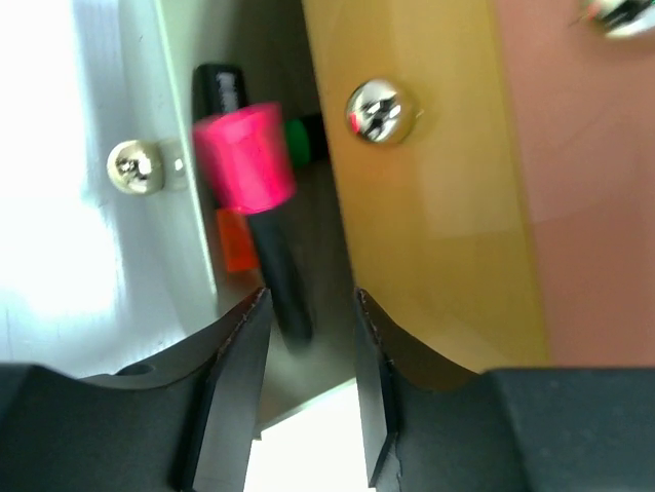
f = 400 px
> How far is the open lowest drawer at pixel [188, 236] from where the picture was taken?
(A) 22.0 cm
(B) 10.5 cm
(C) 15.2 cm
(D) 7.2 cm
(C) 15.2 cm
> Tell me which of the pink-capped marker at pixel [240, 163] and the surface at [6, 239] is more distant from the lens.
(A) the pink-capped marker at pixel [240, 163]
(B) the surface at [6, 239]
(B) the surface at [6, 239]
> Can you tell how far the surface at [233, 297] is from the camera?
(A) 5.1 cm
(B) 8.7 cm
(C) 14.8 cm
(C) 14.8 cm
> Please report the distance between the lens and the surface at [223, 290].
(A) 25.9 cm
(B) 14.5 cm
(B) 14.5 cm
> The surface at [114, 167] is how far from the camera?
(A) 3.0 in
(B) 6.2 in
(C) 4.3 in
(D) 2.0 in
(B) 6.2 in
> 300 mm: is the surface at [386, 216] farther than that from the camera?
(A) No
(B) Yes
(A) No
